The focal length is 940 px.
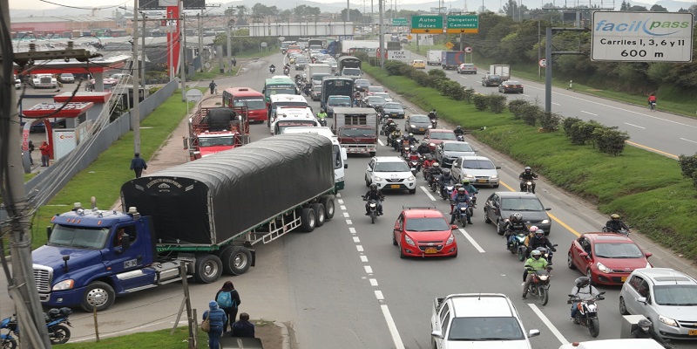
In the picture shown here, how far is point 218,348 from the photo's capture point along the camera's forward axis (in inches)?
699

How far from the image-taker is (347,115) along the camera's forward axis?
168 ft

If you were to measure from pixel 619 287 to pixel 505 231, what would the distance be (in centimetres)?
647

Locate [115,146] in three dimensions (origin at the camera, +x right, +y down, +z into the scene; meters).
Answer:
(-13.28, -1.61, 53.59)

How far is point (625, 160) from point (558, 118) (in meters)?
12.6

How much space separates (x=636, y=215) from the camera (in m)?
33.3

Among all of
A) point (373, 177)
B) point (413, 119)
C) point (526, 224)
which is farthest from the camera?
point (413, 119)

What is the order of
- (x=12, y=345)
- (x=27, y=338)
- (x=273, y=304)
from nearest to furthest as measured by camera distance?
(x=27, y=338)
(x=12, y=345)
(x=273, y=304)

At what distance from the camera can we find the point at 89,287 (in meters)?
21.9

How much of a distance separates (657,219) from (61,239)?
19620 mm

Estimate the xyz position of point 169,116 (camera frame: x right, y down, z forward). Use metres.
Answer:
(-13.61, -4.40, 71.50)

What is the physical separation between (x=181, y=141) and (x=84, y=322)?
124ft

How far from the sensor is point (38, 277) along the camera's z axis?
842 inches

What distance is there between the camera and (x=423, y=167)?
43.5m

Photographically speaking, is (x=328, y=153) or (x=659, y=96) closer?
(x=328, y=153)

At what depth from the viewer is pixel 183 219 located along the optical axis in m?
24.0

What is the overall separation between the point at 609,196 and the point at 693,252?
899cm

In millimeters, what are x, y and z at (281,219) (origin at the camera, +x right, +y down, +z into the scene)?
(-2093, 1409, 29531)

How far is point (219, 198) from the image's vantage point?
24344mm

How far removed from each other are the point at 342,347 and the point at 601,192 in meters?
21.2

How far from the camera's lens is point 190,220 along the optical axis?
24047 millimetres

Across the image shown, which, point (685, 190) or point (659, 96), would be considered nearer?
point (685, 190)

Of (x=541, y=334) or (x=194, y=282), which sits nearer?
(x=541, y=334)
